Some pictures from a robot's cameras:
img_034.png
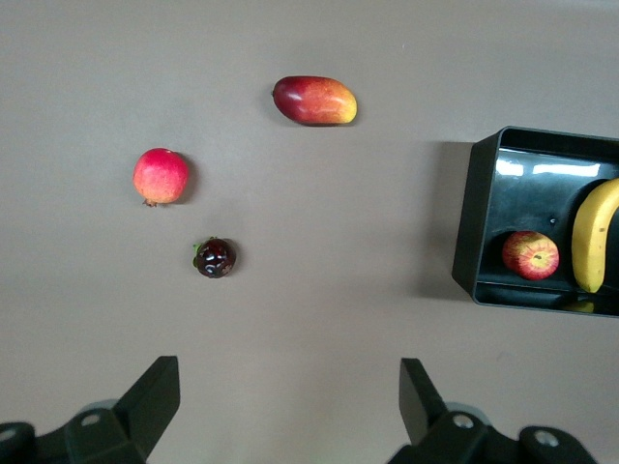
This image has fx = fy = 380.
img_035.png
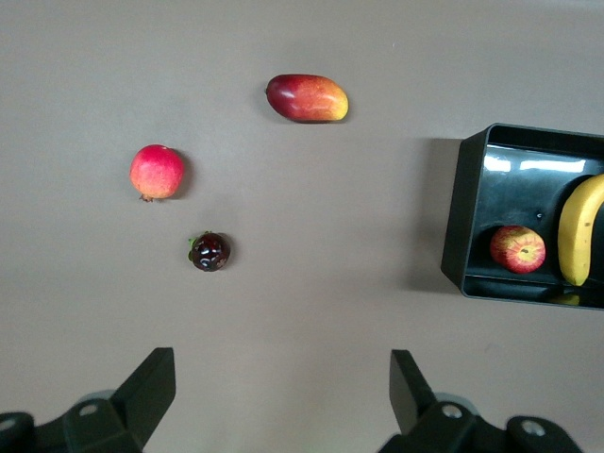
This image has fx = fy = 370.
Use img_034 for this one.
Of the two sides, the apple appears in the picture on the right.
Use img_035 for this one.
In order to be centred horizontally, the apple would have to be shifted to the left.
